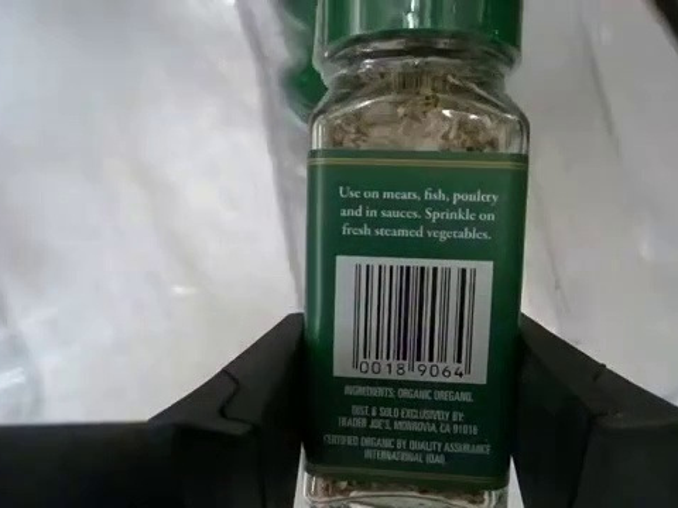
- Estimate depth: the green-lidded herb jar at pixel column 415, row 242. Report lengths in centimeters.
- 8.4 centimeters.
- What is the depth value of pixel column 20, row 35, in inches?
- 13.4 inches.
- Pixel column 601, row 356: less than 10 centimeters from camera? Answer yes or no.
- No.
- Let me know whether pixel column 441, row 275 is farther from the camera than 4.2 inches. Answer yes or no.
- No.
